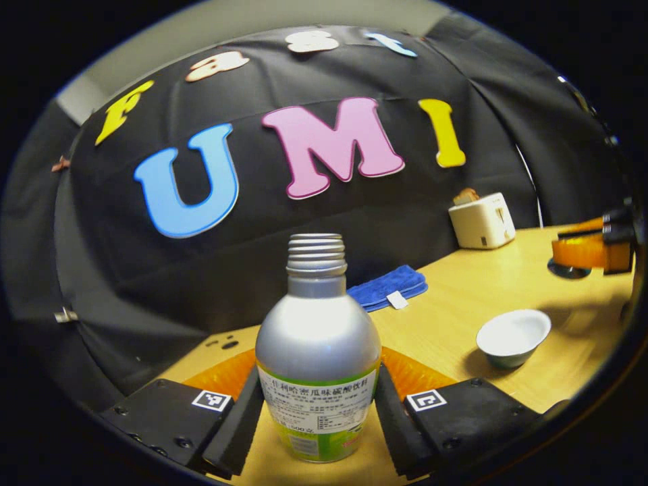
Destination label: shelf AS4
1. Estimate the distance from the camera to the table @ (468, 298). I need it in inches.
approximately 12.7in
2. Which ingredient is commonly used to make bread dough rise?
Yeast
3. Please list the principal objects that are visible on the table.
Bottle, toaster, bowl, blue cloth
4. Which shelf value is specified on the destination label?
AS4
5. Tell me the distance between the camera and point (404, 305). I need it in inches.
approximately 15.9in
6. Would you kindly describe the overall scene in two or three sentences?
A gripper with two black fingers is positioned around a silver bottle with a green and white label, which stands on a light wooden table. Behind it are a white toaster, a folded blue cloth and a white bowl. A black fabric backdrop carries colourful letters, including a large blue U, a pink M and a yellow I.
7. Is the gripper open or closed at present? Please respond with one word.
Open
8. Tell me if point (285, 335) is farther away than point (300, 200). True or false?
false
